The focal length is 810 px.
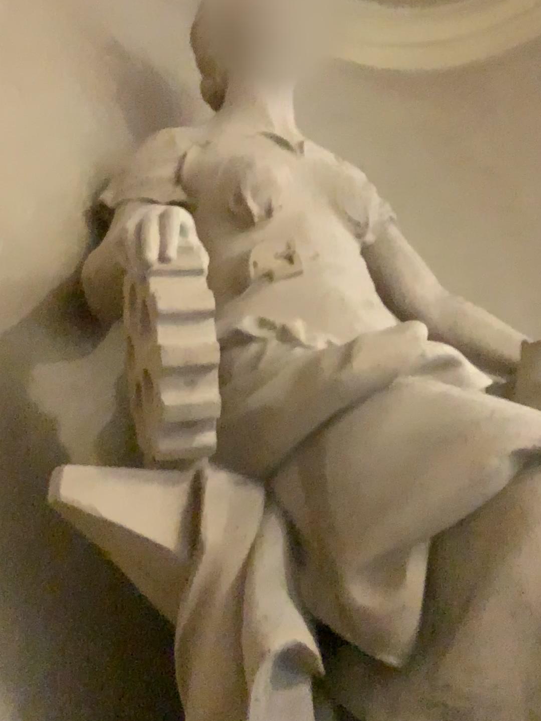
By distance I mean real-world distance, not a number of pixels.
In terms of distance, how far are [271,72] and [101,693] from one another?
1.91 meters

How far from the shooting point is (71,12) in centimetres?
278

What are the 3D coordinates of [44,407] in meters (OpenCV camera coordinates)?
(-0.58, 0.12, 2.13)

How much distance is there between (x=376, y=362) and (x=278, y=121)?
4.10ft

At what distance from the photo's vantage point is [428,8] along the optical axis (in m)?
4.19

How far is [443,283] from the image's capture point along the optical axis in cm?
362

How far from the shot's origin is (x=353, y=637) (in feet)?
4.97

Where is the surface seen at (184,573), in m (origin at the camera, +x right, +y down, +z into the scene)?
(-0.17, 0.43, 1.64)

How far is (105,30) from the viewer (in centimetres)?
298

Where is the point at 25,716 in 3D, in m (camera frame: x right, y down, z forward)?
(-0.53, 0.77, 1.78)

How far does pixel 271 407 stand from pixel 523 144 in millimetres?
2707

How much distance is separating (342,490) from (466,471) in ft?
0.90

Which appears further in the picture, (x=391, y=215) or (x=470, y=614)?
(x=391, y=215)

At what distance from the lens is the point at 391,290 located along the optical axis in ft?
8.57

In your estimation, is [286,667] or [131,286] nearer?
[286,667]

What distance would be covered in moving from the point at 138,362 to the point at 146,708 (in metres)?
0.97

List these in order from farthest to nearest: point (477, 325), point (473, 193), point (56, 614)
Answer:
point (473, 193)
point (477, 325)
point (56, 614)

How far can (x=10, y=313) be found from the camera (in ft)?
6.87

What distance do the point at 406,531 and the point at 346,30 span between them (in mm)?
3373

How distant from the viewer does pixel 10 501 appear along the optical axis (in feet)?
6.29

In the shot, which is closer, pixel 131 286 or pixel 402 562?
pixel 402 562

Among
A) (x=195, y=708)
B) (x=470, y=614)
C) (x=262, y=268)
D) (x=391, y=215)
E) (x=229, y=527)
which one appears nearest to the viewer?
(x=470, y=614)

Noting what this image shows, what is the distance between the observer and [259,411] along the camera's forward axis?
66.8 inches
